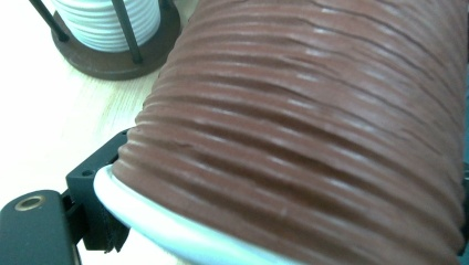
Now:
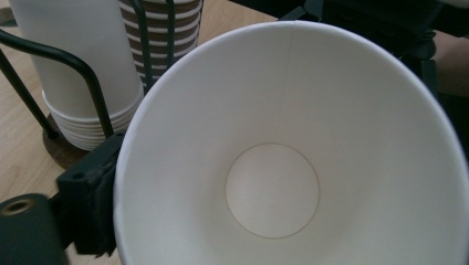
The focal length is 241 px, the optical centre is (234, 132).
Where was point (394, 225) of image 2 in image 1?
out of view
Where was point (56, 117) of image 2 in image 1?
[60, 8]
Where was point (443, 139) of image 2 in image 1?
out of view
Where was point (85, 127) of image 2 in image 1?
[94, 16]
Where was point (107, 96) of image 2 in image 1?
out of view
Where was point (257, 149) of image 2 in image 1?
out of view
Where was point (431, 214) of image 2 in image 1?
out of view
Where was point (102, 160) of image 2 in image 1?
on the gripper
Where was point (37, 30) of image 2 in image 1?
out of view
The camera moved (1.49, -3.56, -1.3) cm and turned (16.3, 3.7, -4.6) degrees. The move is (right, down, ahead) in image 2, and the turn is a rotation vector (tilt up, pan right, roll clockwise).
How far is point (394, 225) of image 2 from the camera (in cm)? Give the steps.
Same point in image 1: out of view, so can't triangulate
Depth ≈ 6.9 cm
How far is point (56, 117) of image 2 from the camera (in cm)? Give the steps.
Same point in image 1: (60, 8)
Lens distortion: small
Corrected for the turn = (60, 8) rotated by (-16.3, -3.7, 4.6) degrees = (63, 69)
Disparity in y = 69 - 117 = -48 px
Pixels from centre = 69 - 132 = -63 px
Depth = (focal length · move down - pixels from centre · move ahead) / disparity = (241 · (-3.56) - (-63) · (-1.3)) / (-48) = (-857.96 - 81.9) / (-48) = -939.86 / (-48) = 19.6 cm
